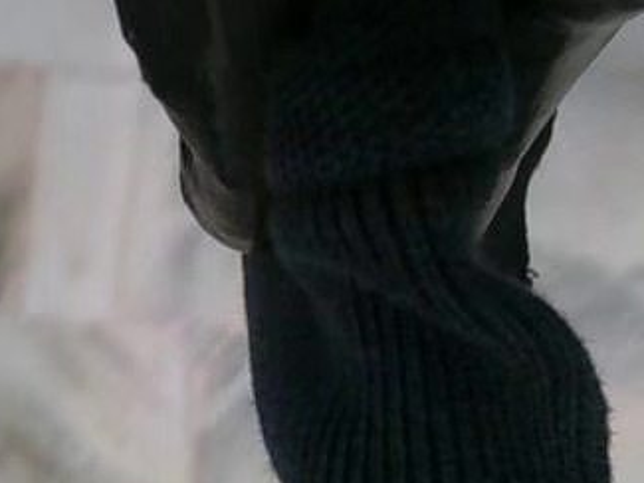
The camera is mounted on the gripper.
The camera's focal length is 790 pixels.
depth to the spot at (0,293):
930 mm
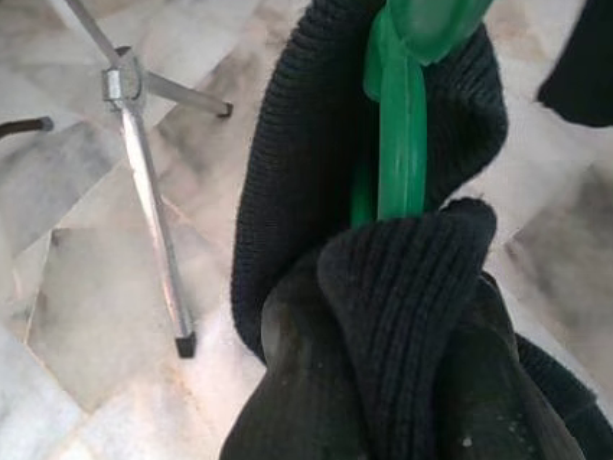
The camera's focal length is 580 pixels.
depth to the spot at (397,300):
61 mm
